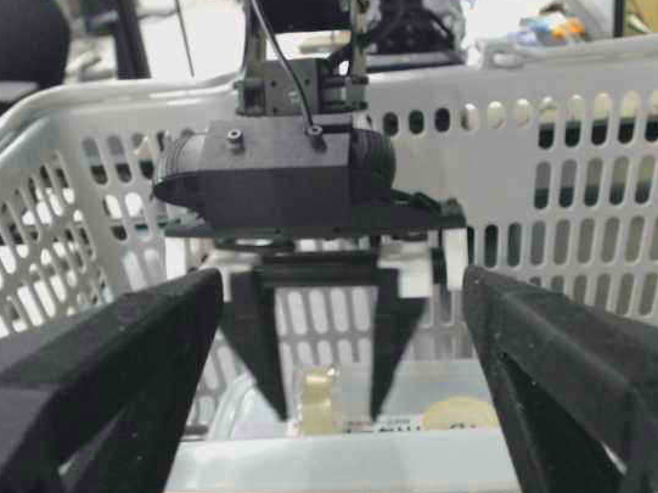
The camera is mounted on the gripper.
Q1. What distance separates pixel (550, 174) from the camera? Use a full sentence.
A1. The camera sees pixel (550, 174) at a depth of 431 mm.

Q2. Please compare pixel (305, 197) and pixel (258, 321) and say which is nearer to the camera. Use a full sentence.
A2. Of pixel (305, 197) and pixel (258, 321), the lower depth value goes to pixel (305, 197).

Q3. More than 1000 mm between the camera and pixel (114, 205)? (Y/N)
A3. N

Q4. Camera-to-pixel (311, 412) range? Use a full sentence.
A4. In camera coordinates, pixel (311, 412) has a depth of 419 mm.

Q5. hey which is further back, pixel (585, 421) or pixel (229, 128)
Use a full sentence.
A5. Depth comparison of pixel (585, 421) and pixel (229, 128): the farther is pixel (229, 128).

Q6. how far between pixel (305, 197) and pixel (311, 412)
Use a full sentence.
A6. In the real scene, pixel (305, 197) and pixel (311, 412) are separated by 175 mm, point to point.

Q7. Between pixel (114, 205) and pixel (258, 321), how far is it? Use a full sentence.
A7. A string stretched from pixel (258, 321) to pixel (114, 205) would measure 176 mm.

